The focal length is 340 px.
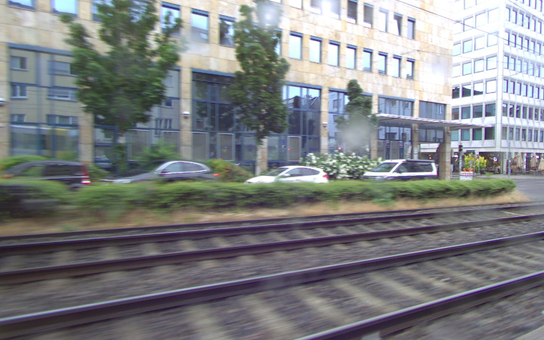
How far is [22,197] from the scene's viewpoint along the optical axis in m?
4.20

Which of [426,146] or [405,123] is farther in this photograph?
[426,146]

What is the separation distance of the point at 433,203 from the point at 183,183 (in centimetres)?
873

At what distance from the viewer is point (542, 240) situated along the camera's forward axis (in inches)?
280

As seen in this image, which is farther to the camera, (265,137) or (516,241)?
(265,137)

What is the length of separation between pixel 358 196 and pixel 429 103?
23.1m

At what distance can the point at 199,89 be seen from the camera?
20.6m

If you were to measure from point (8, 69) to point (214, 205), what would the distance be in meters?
5.42

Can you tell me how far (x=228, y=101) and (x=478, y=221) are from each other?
1564 centimetres

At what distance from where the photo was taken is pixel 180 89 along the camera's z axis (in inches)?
764

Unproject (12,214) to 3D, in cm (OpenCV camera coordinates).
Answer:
(-319, 52, 435)

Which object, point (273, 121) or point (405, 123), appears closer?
point (273, 121)

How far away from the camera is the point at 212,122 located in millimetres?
20463

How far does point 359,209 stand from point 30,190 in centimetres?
804

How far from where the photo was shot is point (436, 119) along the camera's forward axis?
26746 millimetres

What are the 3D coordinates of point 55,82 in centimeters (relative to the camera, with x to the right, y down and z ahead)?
(-1183, -465, 1916)

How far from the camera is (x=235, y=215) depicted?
8.34m

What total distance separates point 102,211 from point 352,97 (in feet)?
52.9

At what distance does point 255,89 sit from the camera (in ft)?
55.9

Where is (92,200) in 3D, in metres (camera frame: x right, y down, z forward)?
(-2.72, 0.45, 5.29)

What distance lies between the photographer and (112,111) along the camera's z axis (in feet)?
48.6

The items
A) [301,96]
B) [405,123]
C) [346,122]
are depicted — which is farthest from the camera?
[405,123]

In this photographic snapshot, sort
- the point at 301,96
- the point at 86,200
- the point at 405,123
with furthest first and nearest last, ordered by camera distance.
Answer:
the point at 405,123 → the point at 301,96 → the point at 86,200
